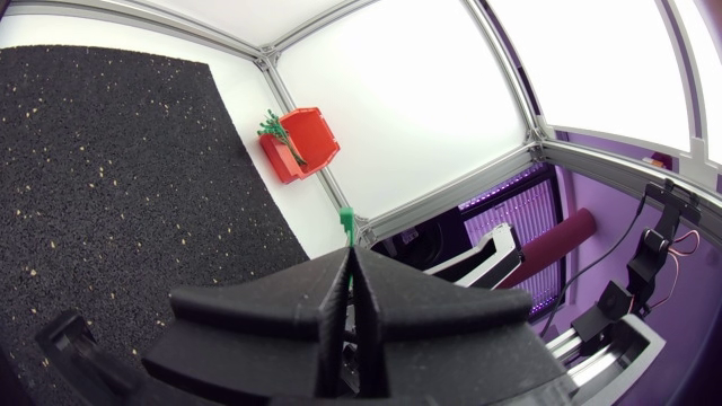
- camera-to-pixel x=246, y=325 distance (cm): 3.7
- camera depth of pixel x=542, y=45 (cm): 48.5
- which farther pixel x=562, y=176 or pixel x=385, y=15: pixel x=562, y=176
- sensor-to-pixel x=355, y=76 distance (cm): 79.3
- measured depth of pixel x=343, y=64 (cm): 78.8
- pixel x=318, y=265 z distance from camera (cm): 7.7
